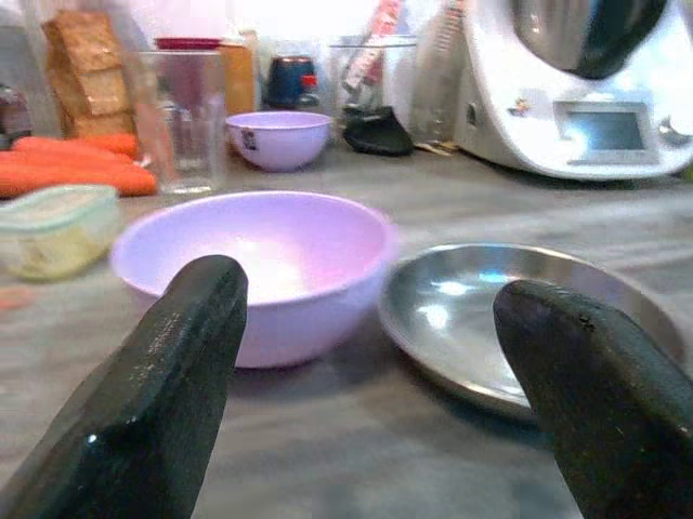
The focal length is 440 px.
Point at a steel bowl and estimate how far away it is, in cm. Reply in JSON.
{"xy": [436, 314], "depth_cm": 26.0}
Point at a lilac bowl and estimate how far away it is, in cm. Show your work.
Position in the image: (279, 141)
Opposite edges: (233, 141), (327, 141)
Apparent size = 327 - 233 = 94 px
True size ≈ 12.0 cm
Depth = focal length · true size / apparent size = 440 · 12.0 / 94 = 56.2 cm
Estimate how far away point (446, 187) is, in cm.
51.7
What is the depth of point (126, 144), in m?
0.56
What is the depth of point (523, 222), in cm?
41.8
